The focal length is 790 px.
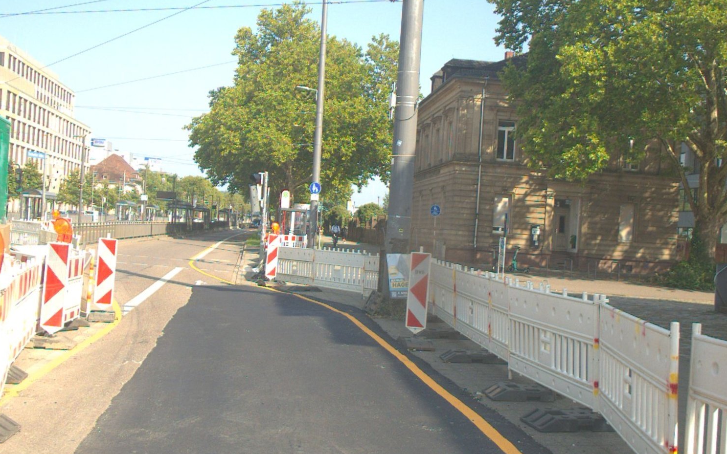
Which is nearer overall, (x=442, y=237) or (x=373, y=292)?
(x=373, y=292)

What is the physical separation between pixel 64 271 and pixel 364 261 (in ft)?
31.3

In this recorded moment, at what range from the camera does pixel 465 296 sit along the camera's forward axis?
11.9m

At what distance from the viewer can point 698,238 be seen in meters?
39.2

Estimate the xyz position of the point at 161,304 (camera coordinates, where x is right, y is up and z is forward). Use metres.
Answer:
(-3.92, -1.43, 15.20)

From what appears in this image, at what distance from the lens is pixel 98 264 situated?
1281cm

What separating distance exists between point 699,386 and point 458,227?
3924 cm

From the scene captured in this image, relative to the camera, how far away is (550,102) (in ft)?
115

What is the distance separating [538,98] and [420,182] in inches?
607

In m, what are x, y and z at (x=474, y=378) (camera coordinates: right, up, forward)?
(1.27, -1.64, 9.01)

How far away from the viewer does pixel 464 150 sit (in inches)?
1730

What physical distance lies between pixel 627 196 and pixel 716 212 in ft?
21.2

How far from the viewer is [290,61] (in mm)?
58827

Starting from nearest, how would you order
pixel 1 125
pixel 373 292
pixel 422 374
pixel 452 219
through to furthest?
pixel 422 374 → pixel 373 292 → pixel 1 125 → pixel 452 219

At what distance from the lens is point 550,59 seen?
3817cm

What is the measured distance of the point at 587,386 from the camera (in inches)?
285

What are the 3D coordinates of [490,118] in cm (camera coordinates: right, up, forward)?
(705, 574, 4418)

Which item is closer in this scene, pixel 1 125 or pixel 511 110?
pixel 1 125

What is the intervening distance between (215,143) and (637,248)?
30.2 m

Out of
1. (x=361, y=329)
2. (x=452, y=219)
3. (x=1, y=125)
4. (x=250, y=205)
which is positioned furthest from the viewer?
(x=452, y=219)

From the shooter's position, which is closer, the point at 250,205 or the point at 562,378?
the point at 562,378

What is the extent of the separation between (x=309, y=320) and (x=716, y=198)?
3239 centimetres

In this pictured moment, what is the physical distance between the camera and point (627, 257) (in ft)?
145
